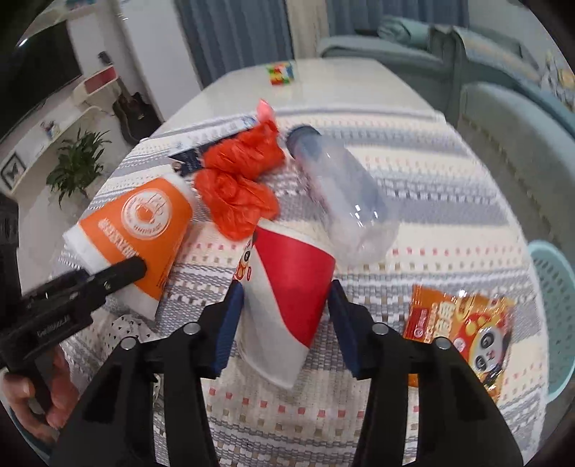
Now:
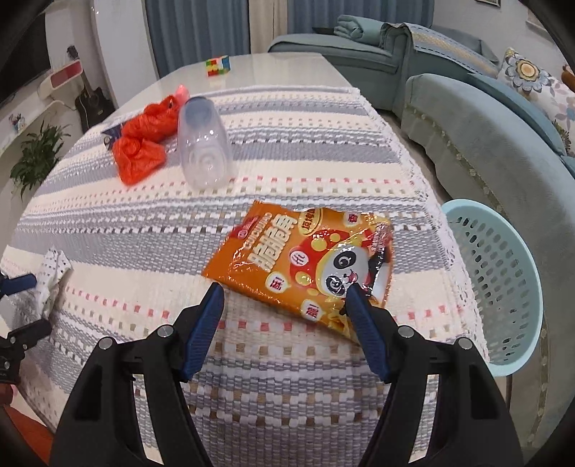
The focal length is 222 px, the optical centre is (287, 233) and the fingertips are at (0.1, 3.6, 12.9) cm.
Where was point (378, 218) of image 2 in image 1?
[508, 300]
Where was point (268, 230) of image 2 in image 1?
[437, 323]
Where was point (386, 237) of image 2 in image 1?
[512, 317]
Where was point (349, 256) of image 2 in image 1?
[490, 336]
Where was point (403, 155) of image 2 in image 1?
[508, 214]
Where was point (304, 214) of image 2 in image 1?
[459, 300]
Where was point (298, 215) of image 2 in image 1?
[455, 301]
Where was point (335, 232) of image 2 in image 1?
[481, 316]
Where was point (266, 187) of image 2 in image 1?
[418, 263]
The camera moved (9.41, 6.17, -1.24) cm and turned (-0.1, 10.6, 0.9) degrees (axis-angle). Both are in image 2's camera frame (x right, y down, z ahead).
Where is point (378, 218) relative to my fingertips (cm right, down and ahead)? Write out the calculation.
Match in image 1: (508, 300)
Lens distortion: too large to triangulate
Estimated depth ≈ 14.6 cm
Right of the camera ≈ 6.4 cm
Down from the camera ≈ -1.0 cm
From the fingertips = (right, down, depth) - fingertips = (6.4, -1.0, 14.6) - (0.1, 3.6, 12.9) = (6.3, -4.6, 1.7) cm
Between the fingers? no
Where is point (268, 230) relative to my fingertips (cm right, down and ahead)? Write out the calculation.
Match in image 1: (437, 323)
Lens distortion: too large to triangulate
Estimated depth ≈ 14.7 cm
Right of the camera = (x - centre x) × depth / focal length = (268 - 287) × 14.7 / 222 = -1.3 cm
Down from the camera = (y - centre y) × depth / focal length = (230 - 233) × 14.7 / 222 = -0.2 cm
From the fingertips = (right, down, depth) - fingertips = (-1.3, -0.2, 14.7) - (0.1, 3.6, 12.9) = (-1.4, -3.8, 1.8) cm
Between the fingers? no
